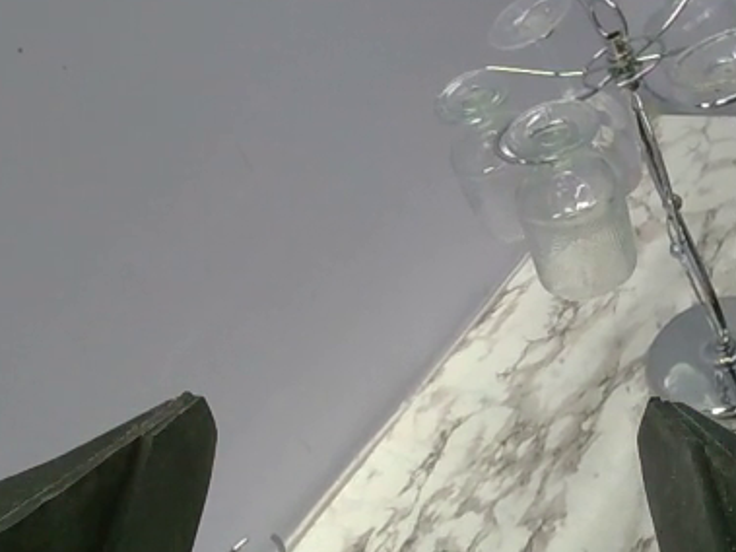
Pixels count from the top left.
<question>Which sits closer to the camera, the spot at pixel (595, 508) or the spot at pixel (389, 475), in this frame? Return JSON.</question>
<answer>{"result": "spot at pixel (595, 508)"}</answer>
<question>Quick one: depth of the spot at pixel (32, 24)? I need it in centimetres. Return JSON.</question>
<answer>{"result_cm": 59.2}</answer>
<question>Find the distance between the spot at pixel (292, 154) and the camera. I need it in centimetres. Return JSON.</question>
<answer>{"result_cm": 73.6}</answer>
